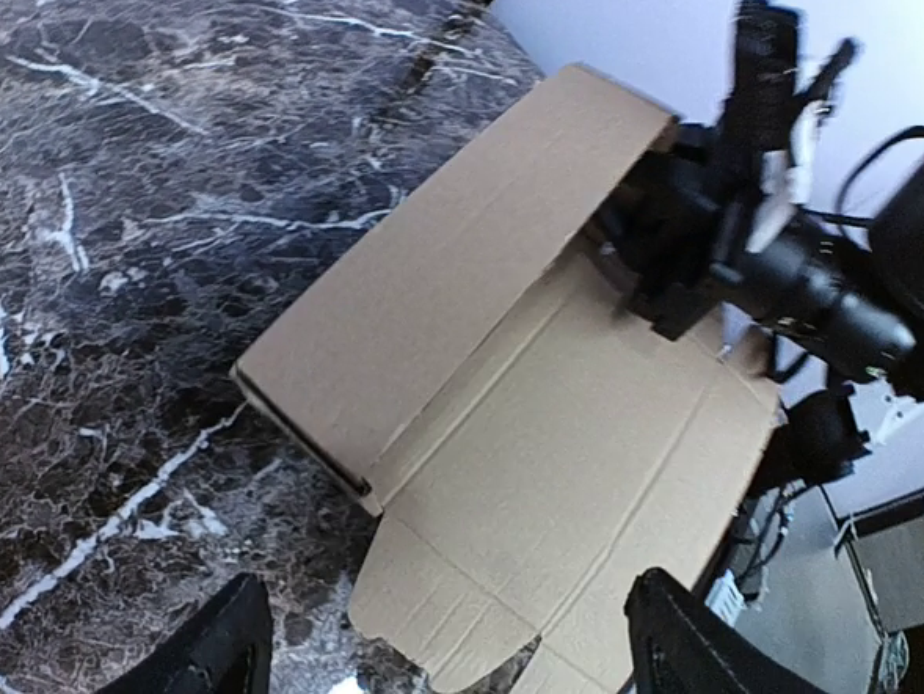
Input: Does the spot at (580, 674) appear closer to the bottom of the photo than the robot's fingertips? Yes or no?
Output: Yes.
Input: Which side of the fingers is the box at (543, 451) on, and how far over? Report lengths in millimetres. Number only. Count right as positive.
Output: 41
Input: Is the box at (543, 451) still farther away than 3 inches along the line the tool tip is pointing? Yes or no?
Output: Yes.
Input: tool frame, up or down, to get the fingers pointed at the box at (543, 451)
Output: down
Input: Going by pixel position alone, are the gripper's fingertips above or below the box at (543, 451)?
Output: Below.
